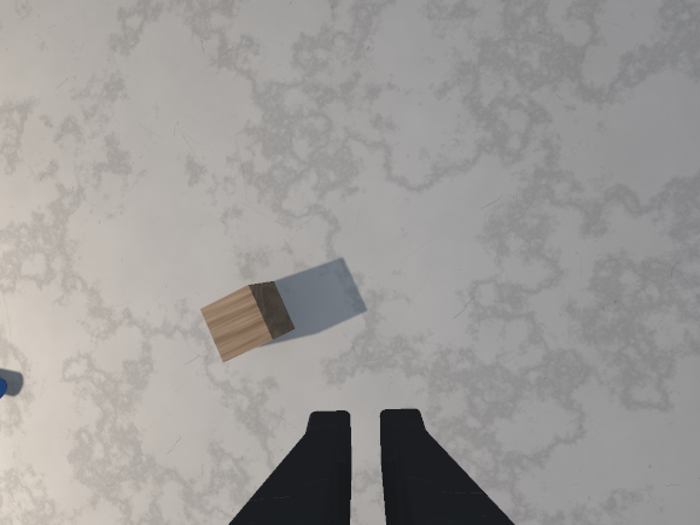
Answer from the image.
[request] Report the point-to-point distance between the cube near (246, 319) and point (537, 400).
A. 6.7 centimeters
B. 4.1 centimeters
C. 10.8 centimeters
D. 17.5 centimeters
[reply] D.
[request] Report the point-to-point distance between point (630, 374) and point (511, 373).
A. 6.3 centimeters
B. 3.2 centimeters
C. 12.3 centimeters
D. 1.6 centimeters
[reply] A.
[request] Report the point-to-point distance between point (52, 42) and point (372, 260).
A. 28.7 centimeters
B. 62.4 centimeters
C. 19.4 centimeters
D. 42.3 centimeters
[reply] A.
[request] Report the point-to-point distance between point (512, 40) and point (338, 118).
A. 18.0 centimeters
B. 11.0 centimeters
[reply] B.
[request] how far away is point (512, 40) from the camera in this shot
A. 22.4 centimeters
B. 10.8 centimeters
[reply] A.
